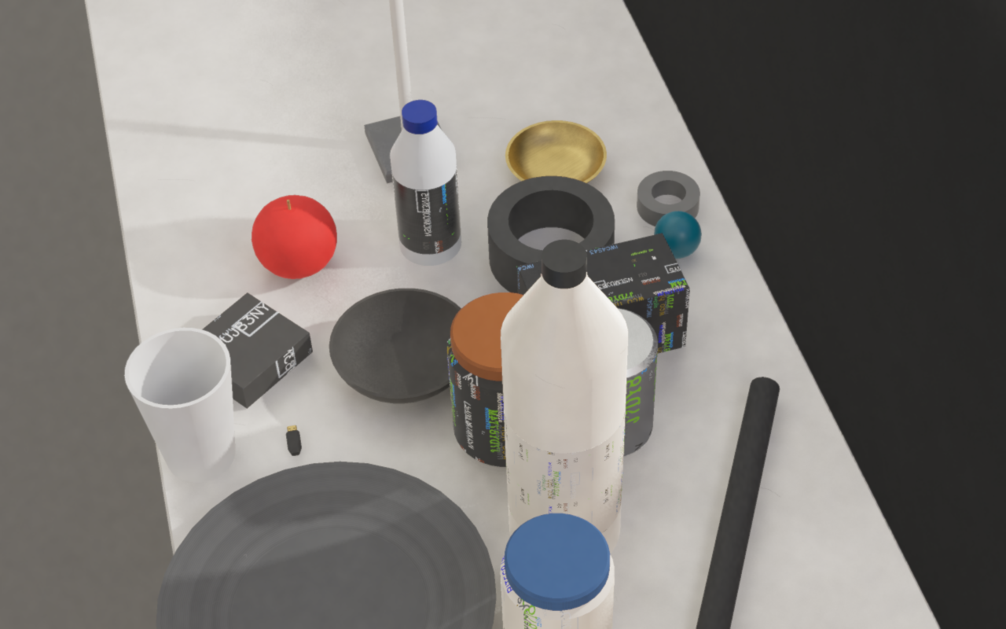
camera depth of the jar seen at (557, 575) (feet) ... 4
the ball seen at (680, 233) camera range (feet) ... 5
depth of pixel (13, 68) (feet) ... 9
depth of pixel (362, 300) (feet) ... 5
